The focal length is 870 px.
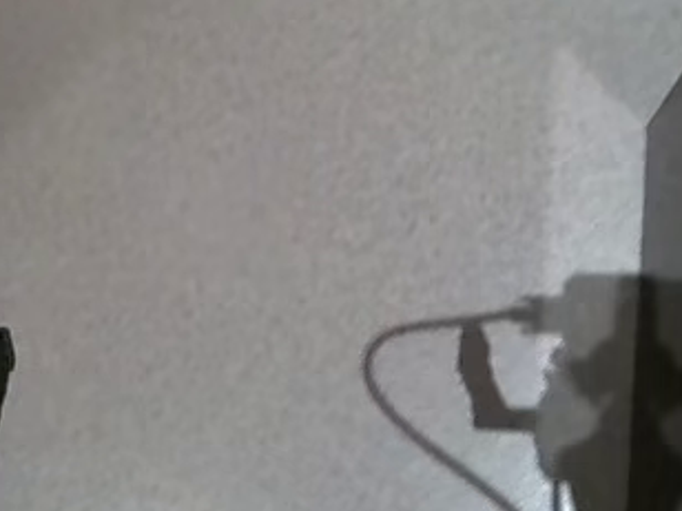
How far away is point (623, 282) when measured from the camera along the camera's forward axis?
550mm

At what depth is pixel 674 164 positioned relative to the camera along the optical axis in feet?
1.581

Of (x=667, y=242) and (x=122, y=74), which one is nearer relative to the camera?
(x=667, y=242)

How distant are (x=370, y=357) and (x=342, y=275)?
61 millimetres

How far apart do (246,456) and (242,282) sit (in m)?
0.124

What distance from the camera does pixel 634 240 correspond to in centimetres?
55.2

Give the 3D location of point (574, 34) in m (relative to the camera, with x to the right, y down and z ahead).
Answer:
(0.153, -0.146, 0.585)

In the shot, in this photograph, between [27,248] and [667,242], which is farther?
[27,248]

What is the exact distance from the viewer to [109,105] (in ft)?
2.269

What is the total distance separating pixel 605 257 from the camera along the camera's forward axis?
1.822 feet

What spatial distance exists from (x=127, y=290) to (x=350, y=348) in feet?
0.606

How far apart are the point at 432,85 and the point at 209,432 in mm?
290

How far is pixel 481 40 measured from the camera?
1.978ft

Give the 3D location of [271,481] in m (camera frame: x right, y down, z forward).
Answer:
(-0.048, 0.156, 0.593)

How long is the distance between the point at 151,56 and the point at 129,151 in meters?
0.079

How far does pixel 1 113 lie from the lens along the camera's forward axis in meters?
0.726

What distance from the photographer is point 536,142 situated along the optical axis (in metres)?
0.580

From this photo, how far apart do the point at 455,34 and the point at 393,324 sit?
20.5 cm

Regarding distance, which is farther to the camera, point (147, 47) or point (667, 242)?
point (147, 47)

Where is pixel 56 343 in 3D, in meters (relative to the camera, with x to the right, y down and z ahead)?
(-0.223, 0.069, 0.665)

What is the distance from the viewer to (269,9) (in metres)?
0.660
